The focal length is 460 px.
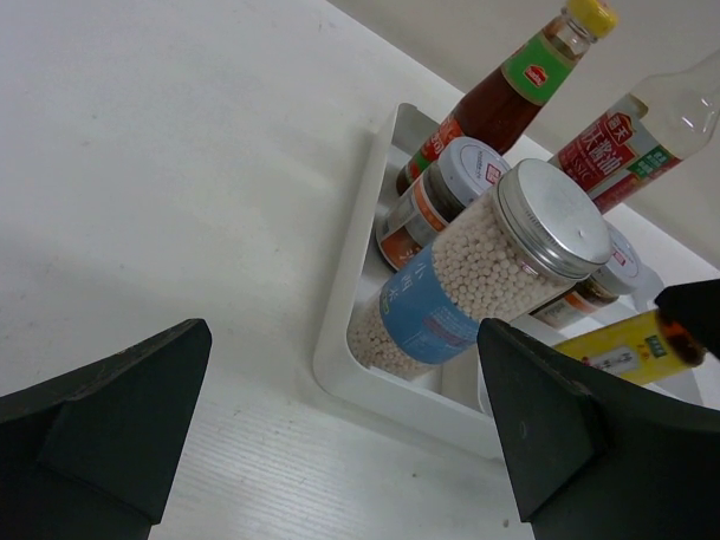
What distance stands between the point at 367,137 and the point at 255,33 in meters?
0.140

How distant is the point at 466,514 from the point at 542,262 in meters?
0.169

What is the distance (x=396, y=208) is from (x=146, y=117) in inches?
7.10

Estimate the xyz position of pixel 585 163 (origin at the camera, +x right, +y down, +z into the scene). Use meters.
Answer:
(0.173, -0.081, 0.353)

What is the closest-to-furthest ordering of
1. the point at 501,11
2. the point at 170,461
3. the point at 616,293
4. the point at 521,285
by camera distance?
the point at 170,461 < the point at 521,285 < the point at 616,293 < the point at 501,11

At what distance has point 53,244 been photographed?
0.760 ft

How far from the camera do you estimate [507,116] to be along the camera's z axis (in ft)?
1.052

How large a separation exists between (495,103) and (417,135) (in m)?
0.114

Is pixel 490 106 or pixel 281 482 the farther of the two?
pixel 490 106

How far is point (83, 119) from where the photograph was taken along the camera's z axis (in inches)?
11.02

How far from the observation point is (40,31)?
300 millimetres

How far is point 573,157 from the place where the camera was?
0.363m

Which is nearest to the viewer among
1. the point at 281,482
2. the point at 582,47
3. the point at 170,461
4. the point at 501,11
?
the point at 170,461

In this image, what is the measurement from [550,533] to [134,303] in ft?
0.706

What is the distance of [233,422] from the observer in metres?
0.230

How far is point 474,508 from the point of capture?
27.5 centimetres

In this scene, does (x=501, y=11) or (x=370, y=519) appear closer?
(x=370, y=519)

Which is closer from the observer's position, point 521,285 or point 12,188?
point 521,285

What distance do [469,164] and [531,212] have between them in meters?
0.114

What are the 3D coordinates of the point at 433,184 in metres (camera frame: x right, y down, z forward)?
(0.046, -0.054, 0.293)

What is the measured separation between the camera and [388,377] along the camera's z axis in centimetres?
23.6

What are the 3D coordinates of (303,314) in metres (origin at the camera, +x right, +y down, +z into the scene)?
(-0.035, 0.028, 0.285)

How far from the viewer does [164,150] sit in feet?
0.981
